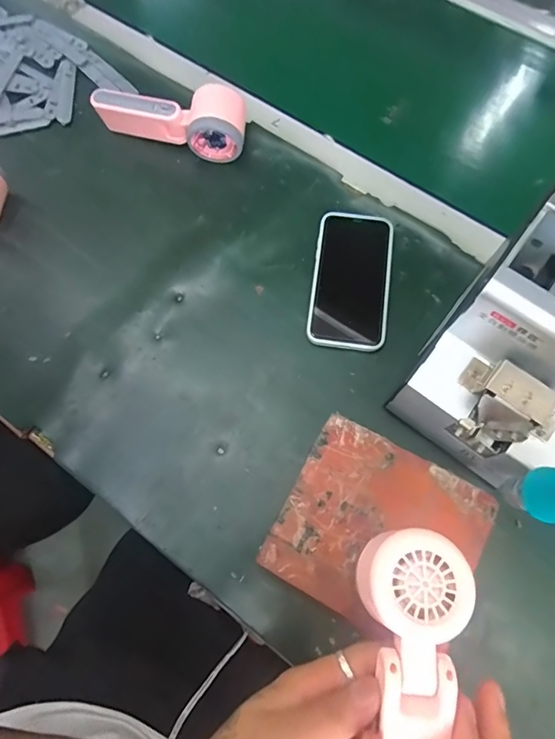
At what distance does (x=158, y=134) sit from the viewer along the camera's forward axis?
48.6cm

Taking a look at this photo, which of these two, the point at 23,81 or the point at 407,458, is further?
the point at 23,81

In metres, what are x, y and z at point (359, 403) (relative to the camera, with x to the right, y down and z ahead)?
(0.076, 0.031, 0.407)

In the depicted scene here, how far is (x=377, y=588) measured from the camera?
0.244 meters

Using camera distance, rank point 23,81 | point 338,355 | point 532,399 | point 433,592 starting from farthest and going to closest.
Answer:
1. point 23,81
2. point 338,355
3. point 532,399
4. point 433,592

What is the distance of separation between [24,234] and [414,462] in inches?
17.64

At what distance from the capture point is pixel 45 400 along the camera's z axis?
0.409m

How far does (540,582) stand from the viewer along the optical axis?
14.05 inches

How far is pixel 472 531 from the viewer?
1.089ft

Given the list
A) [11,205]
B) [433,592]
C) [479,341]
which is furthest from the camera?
[11,205]

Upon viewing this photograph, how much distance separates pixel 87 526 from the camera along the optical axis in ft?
3.444

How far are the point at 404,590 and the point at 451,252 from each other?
1.094 ft

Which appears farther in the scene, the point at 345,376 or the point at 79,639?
the point at 79,639

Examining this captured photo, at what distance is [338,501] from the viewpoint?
0.341 meters

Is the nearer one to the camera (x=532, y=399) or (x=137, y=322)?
(x=532, y=399)

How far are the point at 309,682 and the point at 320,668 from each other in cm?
1.1

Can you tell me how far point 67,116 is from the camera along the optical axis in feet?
1.704

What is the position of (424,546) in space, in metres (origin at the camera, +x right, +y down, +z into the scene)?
(0.084, 0.101, 0.252)

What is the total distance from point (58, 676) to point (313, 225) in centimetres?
54.0

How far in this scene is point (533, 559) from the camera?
0.363 meters

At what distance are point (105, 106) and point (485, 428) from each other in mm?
497

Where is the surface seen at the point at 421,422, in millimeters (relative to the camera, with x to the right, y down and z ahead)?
(124, 46, 380)

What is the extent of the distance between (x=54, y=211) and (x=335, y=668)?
48.8 centimetres
